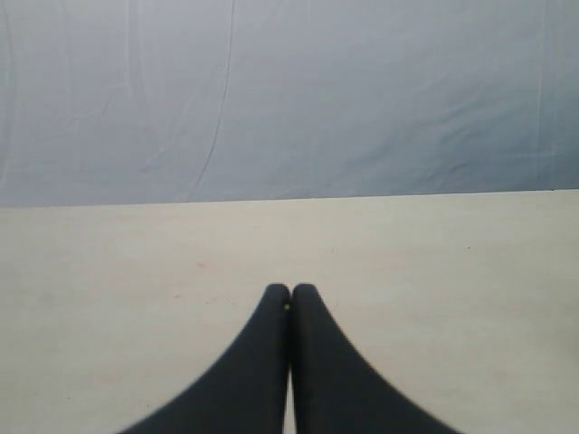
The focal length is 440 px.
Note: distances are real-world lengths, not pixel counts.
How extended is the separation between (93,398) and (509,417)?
0.32 metres

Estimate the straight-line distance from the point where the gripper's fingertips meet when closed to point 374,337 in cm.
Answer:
33.0

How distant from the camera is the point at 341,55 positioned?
0.77 m

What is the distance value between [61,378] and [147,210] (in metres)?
0.33

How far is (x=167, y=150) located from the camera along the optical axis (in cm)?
77.9

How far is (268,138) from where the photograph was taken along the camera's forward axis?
0.80 meters

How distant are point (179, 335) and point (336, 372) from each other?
14.80 inches

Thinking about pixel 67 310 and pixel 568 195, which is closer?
pixel 67 310

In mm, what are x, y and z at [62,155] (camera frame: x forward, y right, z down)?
(747, -374, -70)

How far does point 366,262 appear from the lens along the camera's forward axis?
54.3 cm

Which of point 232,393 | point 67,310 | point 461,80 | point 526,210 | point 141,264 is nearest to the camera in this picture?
point 232,393

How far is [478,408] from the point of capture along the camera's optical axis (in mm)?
353

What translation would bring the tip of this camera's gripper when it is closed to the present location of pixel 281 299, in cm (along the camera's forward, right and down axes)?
(-1.4, -0.3, -0.7)

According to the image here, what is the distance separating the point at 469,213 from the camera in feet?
2.23

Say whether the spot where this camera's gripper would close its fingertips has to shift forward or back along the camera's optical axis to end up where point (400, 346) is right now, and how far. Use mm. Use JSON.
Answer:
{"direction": "forward", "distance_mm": 293}

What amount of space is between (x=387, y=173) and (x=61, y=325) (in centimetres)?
61.7

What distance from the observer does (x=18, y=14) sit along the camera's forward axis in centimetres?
67.6

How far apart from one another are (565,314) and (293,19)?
0.57 meters

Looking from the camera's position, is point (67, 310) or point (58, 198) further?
point (58, 198)

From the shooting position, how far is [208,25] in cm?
72.7

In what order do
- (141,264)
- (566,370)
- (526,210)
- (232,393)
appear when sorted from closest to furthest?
1. (232,393)
2. (566,370)
3. (141,264)
4. (526,210)

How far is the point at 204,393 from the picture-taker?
6.8 cm

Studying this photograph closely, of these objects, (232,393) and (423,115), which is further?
(423,115)

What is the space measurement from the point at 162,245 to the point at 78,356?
197 millimetres

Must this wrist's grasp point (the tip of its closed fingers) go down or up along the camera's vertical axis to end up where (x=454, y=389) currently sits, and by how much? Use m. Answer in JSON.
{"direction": "down", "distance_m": 0.126}

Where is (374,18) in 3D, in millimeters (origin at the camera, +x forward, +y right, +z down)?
(759, 146, -302)

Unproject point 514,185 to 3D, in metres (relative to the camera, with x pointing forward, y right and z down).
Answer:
(0.903, 0.455, -0.022)
